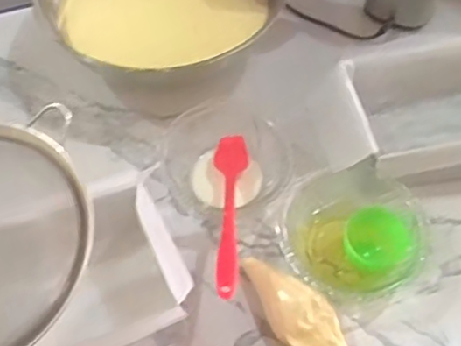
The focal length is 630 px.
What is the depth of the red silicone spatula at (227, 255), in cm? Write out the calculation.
Edge pixels: (231, 136), (231, 298)
Real size ≈ 14.0 cm
Size in the image = 298 - 136 = 162 px
Distance = focal length · real size / size in the image = 630 · 14.0 / 162 = 54.4 cm
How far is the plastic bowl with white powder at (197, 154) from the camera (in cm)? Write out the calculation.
Edge pixels: (161, 160), (289, 160)
Real size ≈ 12.2 cm
Size in the image = 289 - 161 = 128 px
Distance = focal length · real size / size in the image = 630 · 12.2 / 128 = 60.0 cm
